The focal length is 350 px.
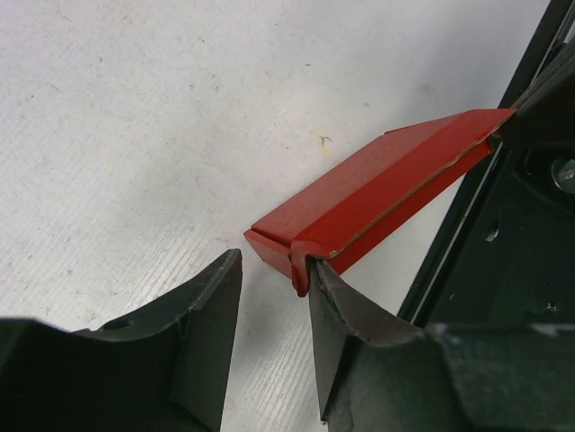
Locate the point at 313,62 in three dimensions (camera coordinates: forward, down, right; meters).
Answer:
(0.269, -0.120, 0.021)

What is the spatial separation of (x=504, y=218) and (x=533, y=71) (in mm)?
140

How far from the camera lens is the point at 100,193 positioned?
0.740ft

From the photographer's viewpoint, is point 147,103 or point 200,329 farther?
point 147,103

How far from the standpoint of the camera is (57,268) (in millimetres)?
213

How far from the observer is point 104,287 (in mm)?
215

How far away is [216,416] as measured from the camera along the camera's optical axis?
10.8 centimetres

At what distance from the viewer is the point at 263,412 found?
215mm

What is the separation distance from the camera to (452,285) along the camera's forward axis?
0.248 metres

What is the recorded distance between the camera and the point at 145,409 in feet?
0.201

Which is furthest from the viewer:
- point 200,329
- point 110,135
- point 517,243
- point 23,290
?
point 517,243

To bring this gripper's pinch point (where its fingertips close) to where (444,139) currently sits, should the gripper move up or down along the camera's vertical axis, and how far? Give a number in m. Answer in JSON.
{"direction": "up", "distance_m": 0.055}

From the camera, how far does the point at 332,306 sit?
3.51 inches

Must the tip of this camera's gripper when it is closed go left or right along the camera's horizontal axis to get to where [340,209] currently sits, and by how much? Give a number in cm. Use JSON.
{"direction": "right", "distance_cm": 2.9}

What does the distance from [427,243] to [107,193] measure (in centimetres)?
22.1

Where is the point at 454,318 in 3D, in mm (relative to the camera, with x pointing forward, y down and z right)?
(244, 68, 117)

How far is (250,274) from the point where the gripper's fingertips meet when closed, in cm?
8.5

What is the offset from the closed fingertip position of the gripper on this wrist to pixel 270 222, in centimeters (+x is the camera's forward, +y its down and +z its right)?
(5.4, -1.6, -0.3)

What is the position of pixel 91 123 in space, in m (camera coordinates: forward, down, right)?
(0.233, -0.064, -0.130)

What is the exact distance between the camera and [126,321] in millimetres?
77

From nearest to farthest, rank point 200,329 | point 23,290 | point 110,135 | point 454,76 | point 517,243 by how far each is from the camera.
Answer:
point 200,329, point 23,290, point 110,135, point 517,243, point 454,76

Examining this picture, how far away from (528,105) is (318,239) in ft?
0.356

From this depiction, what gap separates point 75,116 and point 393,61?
238mm

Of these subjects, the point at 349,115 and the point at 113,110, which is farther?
the point at 349,115

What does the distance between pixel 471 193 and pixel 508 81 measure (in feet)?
0.360

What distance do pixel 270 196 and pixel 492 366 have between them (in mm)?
216

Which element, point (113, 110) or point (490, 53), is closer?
point (113, 110)
